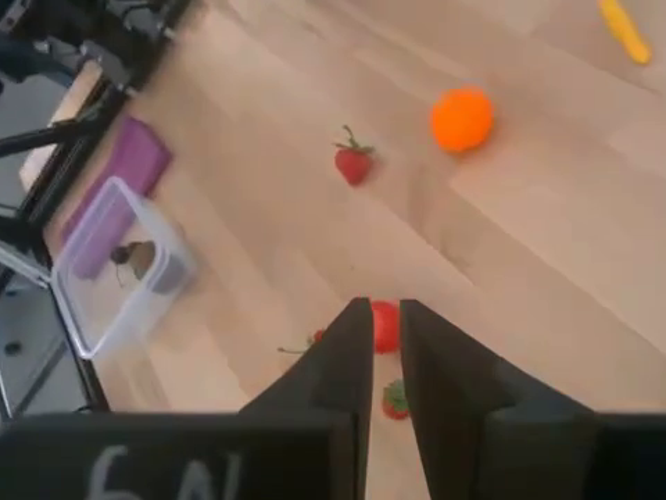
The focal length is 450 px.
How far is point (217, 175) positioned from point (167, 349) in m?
0.220

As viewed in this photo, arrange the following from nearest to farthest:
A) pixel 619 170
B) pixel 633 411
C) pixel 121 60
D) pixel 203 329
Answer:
pixel 633 411
pixel 619 170
pixel 203 329
pixel 121 60

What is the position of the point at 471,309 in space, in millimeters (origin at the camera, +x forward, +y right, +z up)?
(353, 110, -47)

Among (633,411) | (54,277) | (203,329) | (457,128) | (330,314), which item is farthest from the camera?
(54,277)

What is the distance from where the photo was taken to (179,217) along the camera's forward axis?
0.587m

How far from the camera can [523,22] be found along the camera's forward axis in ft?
1.250

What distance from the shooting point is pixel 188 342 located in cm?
52.8

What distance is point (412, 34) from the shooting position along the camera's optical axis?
44.5 cm

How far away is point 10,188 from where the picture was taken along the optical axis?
34.07 inches

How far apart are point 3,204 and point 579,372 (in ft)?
3.063

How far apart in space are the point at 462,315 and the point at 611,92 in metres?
0.204

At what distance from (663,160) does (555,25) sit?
14.7cm

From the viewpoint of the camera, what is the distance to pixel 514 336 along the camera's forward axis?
33.1 centimetres

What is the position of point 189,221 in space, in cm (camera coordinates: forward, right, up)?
(57.5, -18.1, 3.6)

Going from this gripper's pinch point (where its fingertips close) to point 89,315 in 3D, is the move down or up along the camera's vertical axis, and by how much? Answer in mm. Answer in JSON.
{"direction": "down", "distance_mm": 75}

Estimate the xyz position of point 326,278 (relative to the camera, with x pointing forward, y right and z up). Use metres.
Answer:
(0.438, -0.006, -0.027)

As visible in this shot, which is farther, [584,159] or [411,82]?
[411,82]

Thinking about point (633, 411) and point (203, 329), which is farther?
point (203, 329)

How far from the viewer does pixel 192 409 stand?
1.642 feet

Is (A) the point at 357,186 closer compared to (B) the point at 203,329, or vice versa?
(A) the point at 357,186

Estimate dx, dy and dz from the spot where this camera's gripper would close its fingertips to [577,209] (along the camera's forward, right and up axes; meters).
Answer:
(0.216, 0.167, 0.049)

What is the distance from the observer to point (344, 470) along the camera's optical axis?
0.174ft

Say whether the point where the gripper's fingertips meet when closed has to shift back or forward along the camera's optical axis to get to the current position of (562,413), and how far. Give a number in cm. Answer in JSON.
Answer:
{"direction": "back", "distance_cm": 5.4}

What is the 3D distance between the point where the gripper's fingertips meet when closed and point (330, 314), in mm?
321

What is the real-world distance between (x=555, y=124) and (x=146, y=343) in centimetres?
51.6

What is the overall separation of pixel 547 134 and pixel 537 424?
13.88 inches

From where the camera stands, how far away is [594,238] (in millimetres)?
314
